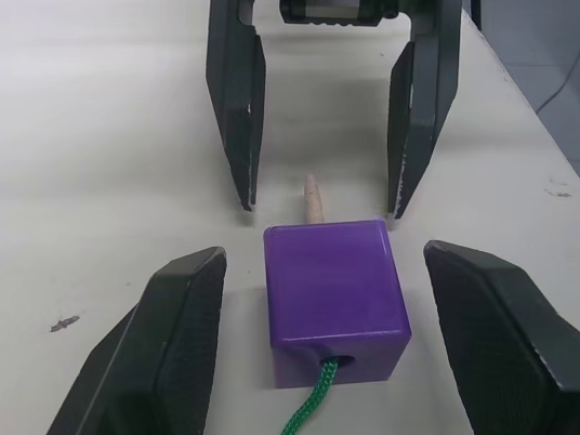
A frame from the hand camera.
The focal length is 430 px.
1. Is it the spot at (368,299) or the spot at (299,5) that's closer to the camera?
spot at (368,299)
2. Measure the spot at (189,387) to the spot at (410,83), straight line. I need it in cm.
9.6
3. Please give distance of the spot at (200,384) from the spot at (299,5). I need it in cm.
11.8
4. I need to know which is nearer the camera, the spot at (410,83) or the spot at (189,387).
spot at (189,387)
